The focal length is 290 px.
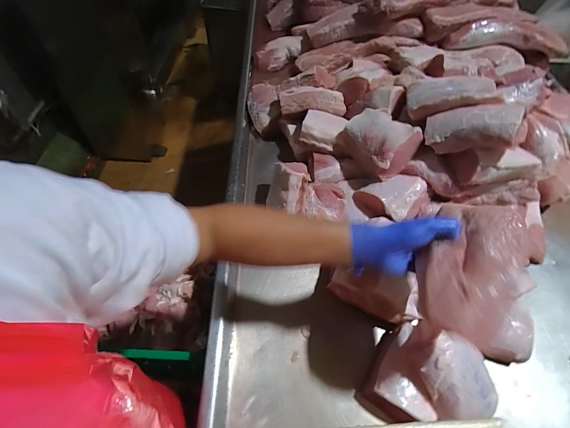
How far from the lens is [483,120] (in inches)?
21.12

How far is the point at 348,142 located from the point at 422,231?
36.8 cm

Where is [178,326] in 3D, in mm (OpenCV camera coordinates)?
(-257, 270, 699)

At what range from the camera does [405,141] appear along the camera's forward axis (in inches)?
23.56

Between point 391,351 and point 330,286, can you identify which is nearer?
point 391,351

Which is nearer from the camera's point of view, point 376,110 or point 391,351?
point 391,351

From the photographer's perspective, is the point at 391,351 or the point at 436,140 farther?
the point at 436,140

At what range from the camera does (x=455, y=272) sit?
0.36m

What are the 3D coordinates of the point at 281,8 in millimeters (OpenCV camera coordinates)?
(-11, -778, 1097)

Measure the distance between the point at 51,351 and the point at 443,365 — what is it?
0.48 m

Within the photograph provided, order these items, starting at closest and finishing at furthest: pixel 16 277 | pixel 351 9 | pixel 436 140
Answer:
pixel 16 277 → pixel 436 140 → pixel 351 9

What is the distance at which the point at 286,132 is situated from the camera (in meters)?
0.81

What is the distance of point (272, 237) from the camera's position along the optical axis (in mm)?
375

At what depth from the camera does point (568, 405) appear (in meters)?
0.51

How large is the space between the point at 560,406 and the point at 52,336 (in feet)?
2.48

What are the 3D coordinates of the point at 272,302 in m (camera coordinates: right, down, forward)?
(-0.025, 0.183, 0.603)

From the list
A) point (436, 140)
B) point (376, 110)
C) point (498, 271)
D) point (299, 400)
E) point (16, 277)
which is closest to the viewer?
point (16, 277)

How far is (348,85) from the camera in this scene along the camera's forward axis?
763 mm

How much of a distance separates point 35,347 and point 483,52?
1.24 meters

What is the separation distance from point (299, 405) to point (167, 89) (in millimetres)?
2375

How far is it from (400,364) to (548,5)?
2360mm

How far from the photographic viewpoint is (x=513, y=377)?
0.53 metres

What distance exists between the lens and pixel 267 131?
2.701 feet
